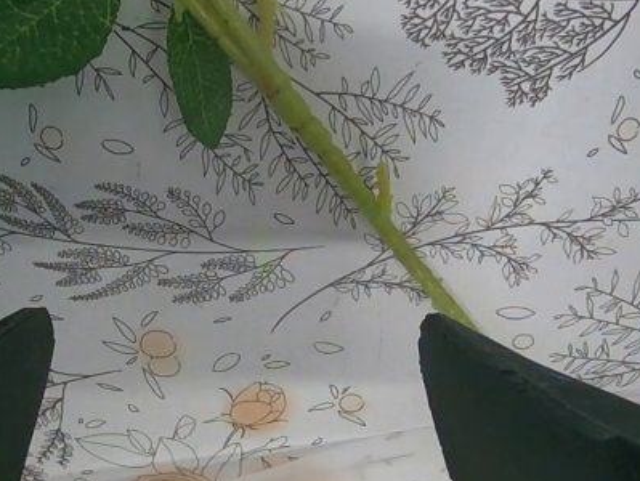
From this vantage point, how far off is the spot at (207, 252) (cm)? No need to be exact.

17 centimetres.

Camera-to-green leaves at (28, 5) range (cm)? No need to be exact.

12 centimetres.

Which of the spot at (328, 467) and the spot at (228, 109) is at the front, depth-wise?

The spot at (228, 109).

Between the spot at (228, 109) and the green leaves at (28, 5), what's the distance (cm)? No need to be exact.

5 centimetres.

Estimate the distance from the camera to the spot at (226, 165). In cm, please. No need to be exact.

16 centimetres.

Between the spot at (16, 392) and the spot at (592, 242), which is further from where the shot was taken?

The spot at (592, 242).

